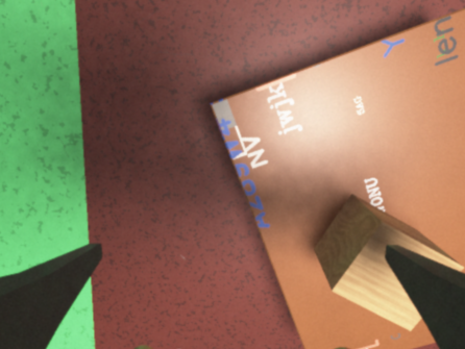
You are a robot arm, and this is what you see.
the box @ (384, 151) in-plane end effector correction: 7 cm right, 3 cm up
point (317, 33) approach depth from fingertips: 8 cm
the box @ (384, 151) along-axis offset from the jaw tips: 4 cm
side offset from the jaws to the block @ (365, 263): 5 cm right
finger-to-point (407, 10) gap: 16 cm
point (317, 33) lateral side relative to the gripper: right
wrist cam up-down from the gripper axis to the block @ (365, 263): 1 cm down
